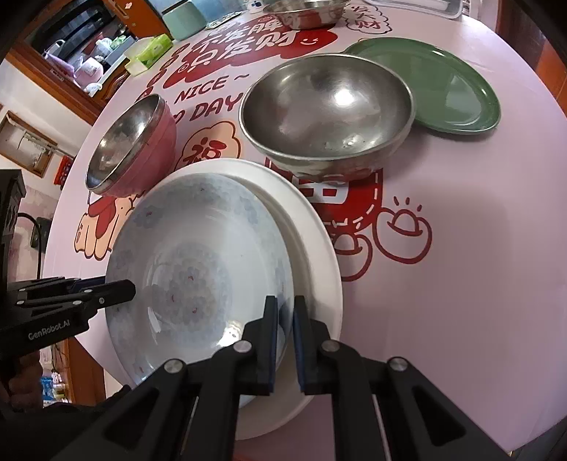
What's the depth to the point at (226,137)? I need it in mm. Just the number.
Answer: 207
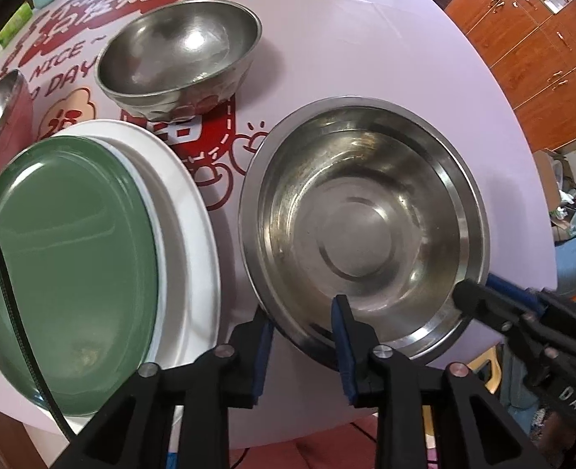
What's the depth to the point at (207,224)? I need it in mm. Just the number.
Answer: 134
